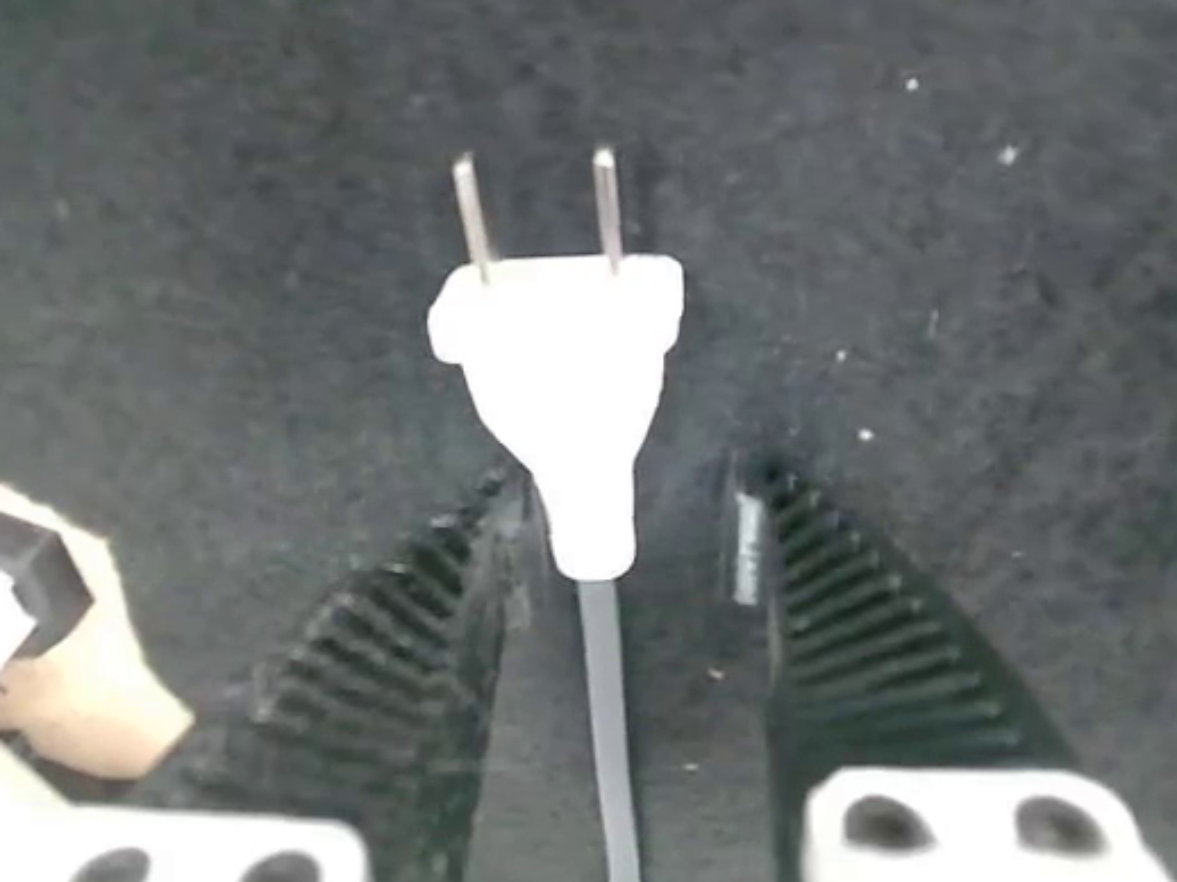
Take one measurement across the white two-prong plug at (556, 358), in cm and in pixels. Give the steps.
True span ~ 2.5 cm
Endpoints: (430, 337), (663, 376)
Span in pixels = sqrt((663 - 430)**2 + (376 - 337)**2) = 236 px
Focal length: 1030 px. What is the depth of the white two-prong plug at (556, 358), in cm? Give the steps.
Depth = focal length * true span / span in pixels = 1030 * 2.5 / 236 = 10.9 cm
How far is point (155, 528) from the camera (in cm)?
12.9
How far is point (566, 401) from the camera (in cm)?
10.8
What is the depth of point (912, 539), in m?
0.121
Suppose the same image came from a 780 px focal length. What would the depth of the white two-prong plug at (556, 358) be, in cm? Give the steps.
Depth = focal length * true span / span in pixels = 780 * 2.5 / 236 = 8.3 cm
